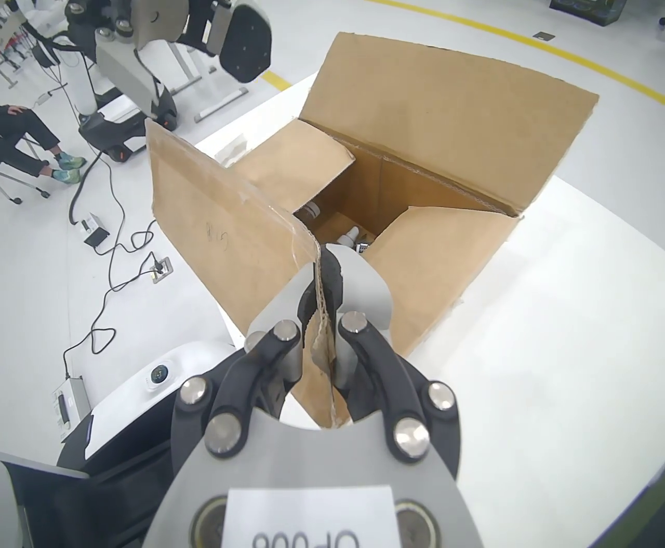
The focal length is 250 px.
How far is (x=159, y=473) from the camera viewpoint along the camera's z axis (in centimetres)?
56.9

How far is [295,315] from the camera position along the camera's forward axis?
3.69 inches

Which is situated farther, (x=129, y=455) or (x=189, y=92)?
(x=189, y=92)

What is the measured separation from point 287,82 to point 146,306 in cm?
179.8

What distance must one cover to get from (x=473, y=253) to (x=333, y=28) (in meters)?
2.821

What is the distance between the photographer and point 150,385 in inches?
24.56

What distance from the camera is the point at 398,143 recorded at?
0.857 ft

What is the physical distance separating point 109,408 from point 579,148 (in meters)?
2.149

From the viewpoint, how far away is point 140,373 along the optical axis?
0.650 m

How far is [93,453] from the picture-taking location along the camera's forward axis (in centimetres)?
55.8

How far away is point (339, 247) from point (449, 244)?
0.145m

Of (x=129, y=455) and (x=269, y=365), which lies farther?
(x=129, y=455)

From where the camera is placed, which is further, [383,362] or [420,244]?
[420,244]

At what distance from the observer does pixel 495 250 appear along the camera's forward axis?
0.648 ft

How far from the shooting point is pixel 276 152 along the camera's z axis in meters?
0.326

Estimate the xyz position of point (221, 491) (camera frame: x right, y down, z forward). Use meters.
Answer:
(-0.021, 0.046, 0.047)

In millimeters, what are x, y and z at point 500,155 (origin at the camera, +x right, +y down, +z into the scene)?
(151, -93, 205)

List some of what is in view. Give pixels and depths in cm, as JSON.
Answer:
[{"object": "open cardboard box", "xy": [441, 119], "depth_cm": 23.4}]
